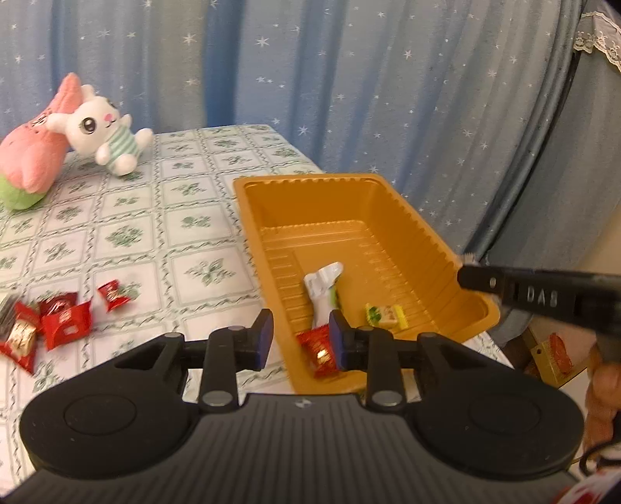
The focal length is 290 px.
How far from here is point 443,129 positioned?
0.88m

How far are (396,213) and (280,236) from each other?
0.503 feet

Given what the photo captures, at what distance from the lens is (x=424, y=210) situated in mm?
1115

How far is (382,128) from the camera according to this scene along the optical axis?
769 mm

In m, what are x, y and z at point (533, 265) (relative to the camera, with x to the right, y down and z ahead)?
(0.868, 0.077, 0.834)

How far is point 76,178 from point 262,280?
44.8cm

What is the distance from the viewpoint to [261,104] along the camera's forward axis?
687mm

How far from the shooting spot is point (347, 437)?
1.92 inches

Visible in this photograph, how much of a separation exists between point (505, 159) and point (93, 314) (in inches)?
48.08

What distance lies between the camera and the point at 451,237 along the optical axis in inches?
44.55

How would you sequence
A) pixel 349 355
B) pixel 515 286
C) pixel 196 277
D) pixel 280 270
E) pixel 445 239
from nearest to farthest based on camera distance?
1. pixel 349 355
2. pixel 515 286
3. pixel 196 277
4. pixel 280 270
5. pixel 445 239

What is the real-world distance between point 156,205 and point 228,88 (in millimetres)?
445

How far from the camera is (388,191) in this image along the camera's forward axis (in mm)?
379

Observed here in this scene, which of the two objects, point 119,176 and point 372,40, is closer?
point 119,176

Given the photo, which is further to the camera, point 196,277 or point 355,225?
point 355,225

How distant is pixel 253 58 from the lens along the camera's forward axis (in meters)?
0.60

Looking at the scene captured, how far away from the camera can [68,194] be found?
1.208 feet

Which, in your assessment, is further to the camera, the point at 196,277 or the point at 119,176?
the point at 119,176

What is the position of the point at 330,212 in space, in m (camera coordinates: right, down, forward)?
(0.038, -0.045, 0.399)

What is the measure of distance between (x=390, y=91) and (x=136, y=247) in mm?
729

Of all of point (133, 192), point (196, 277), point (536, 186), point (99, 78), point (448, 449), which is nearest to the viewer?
point (448, 449)

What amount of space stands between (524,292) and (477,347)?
206 millimetres

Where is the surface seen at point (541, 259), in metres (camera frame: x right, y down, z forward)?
(0.882, 0.052, 0.804)
